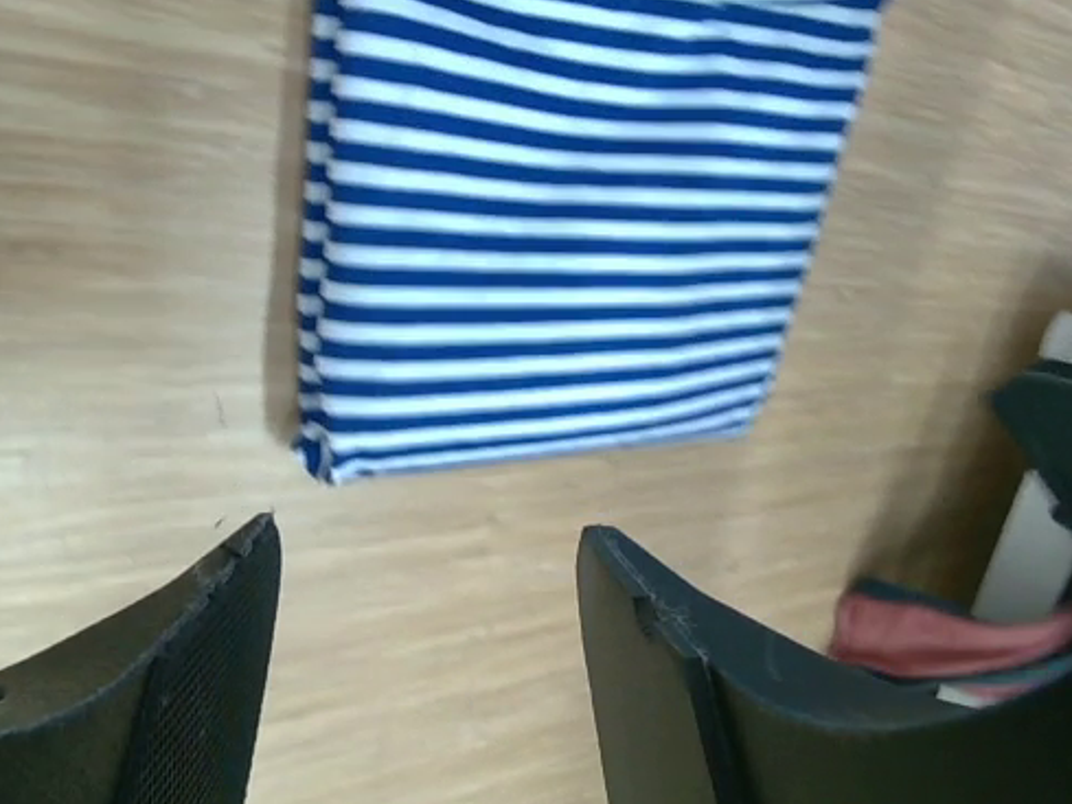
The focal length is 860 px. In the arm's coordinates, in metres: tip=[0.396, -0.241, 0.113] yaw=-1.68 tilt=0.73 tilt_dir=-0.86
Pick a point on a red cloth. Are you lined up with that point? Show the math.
Red cloth: at (917, 642)
Spot straight below the gripper: (239, 380)
Error right in the picture: about 0.315 m
Error up in the picture: about -0.179 m
Picture right, in the arm's axes = (cos(yaw), sin(yaw)) = (cos(-1.68), sin(-1.68)) = (-0.109, -0.994)
Picture up, in the arm's axes = (-sin(yaw), cos(yaw)) = (0.994, -0.109)
Move = error right * picture right + error up * picture up = 0.315 * (-0.109, -0.994) + (-0.179) * (0.994, -0.109) = (-0.212, -0.294) m
Goal = tip + move = (0.396, -0.241) + (-0.212, -0.294) = (0.184, -0.535) m
Length of the move = sqrt((-0.212)^2 + (-0.294)^2) = 0.362 m
Lined up (within 0.02 m)? 0.362 >= 0.02, so no
